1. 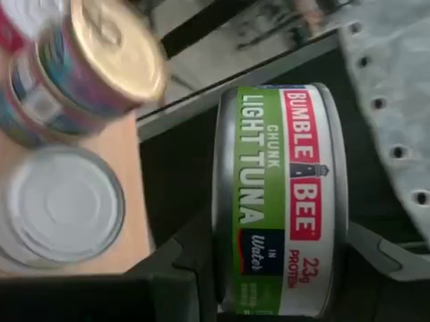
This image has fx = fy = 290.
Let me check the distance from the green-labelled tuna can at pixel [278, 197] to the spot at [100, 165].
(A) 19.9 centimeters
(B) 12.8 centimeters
(A) 19.9 centimeters
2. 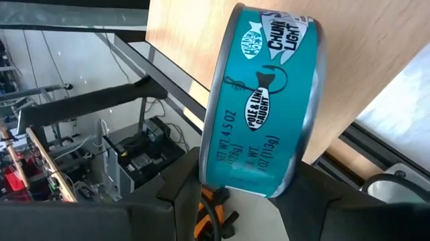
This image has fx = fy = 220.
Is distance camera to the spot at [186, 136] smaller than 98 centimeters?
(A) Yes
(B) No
(B) No
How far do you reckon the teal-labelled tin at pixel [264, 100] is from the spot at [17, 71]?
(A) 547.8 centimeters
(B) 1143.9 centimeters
(A) 547.8 centimeters
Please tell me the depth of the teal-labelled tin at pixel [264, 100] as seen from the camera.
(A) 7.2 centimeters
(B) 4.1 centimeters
(A) 7.2 centimeters
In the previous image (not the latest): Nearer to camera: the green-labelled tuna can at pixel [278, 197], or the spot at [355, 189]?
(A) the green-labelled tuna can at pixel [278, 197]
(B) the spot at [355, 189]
(A) the green-labelled tuna can at pixel [278, 197]
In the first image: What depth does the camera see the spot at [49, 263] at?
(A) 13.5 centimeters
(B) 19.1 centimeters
(B) 19.1 centimeters
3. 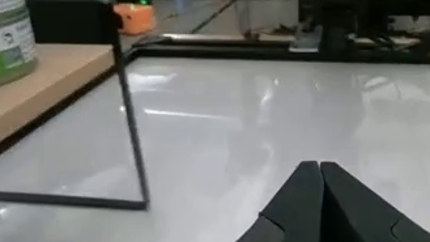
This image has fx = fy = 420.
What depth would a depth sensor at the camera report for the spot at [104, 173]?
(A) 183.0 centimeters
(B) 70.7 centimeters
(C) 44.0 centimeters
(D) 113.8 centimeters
(C) 44.0 centimeters
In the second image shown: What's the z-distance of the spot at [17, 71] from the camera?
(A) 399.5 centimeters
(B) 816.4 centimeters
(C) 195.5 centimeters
(A) 399.5 centimeters
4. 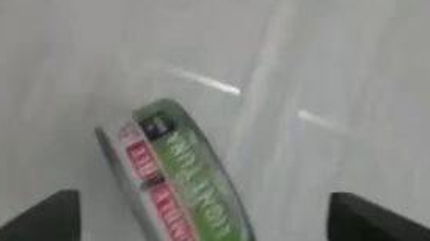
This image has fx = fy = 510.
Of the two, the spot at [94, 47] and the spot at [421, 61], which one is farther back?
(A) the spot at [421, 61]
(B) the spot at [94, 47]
(A) the spot at [421, 61]
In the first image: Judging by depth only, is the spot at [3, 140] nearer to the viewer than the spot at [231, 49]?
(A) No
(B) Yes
(B) Yes
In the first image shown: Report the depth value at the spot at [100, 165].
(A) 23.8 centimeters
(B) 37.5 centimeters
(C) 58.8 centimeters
(A) 23.8 centimeters
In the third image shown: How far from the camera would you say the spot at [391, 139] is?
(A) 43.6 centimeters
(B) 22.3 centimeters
(A) 43.6 centimeters
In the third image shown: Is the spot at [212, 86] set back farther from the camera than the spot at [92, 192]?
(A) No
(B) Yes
(B) Yes
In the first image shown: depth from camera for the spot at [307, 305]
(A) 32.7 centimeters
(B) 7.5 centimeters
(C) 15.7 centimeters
(B) 7.5 centimeters
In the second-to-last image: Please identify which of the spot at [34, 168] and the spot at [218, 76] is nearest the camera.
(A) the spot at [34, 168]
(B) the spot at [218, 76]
(A) the spot at [34, 168]
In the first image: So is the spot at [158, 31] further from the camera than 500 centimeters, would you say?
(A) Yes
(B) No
(B) No
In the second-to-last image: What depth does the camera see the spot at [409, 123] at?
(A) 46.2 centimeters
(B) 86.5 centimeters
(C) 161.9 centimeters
(A) 46.2 centimeters
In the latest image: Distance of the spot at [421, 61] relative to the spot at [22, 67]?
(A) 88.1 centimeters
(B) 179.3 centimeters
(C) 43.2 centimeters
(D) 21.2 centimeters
(D) 21.2 centimeters
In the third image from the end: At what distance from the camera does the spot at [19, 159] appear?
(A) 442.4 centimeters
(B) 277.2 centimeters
(B) 277.2 centimeters
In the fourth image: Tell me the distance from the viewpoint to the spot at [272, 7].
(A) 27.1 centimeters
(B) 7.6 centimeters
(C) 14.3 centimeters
(A) 27.1 centimeters
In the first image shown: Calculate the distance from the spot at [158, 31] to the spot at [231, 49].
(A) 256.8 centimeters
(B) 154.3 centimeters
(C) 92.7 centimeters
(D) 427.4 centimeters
(B) 154.3 centimeters
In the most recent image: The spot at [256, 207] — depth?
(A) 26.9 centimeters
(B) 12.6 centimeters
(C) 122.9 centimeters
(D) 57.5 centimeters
(A) 26.9 centimeters
